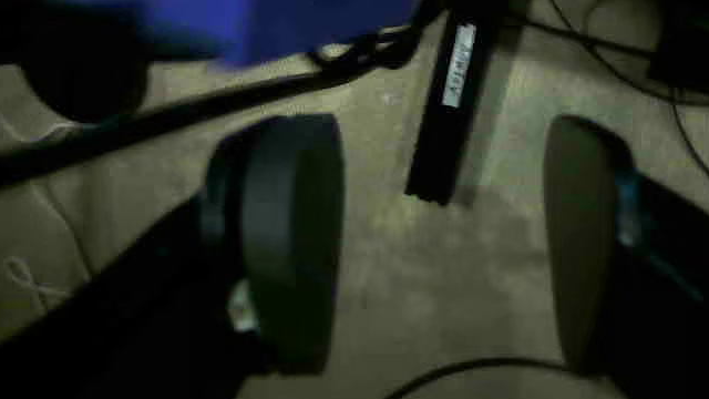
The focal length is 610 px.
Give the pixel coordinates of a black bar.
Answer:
[450,95]

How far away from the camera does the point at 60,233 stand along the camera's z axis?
1.517 feet

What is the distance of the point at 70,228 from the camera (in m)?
0.459

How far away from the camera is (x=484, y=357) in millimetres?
380

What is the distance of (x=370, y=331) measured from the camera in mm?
400
